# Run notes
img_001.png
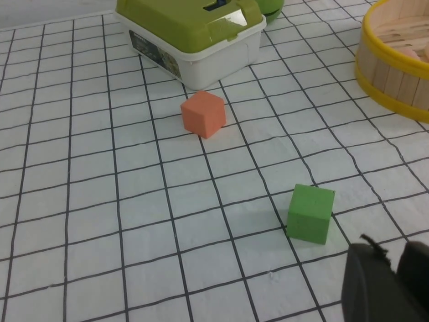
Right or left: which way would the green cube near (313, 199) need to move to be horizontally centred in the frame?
left

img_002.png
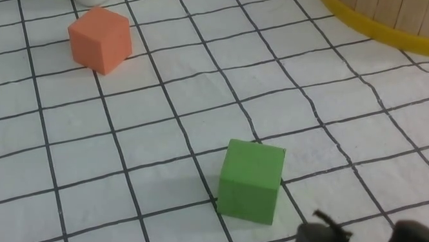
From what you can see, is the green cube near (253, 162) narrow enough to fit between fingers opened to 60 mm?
yep

